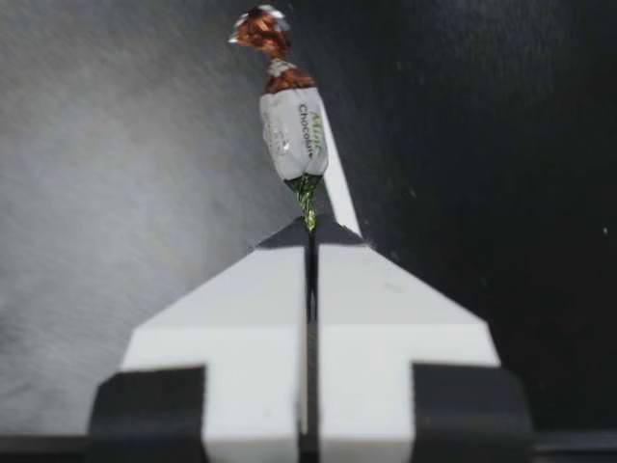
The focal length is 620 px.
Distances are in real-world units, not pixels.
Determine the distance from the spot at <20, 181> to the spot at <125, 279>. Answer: 8.1 cm.
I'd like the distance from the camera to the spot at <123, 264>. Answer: 32.8 cm.
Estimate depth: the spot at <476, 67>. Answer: 28.6 cm.
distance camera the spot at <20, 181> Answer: 33.8 cm.
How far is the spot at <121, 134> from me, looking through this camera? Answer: 32.5 cm.
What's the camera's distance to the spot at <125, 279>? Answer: 32.8 cm.
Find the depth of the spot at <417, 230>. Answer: 29.5 cm.
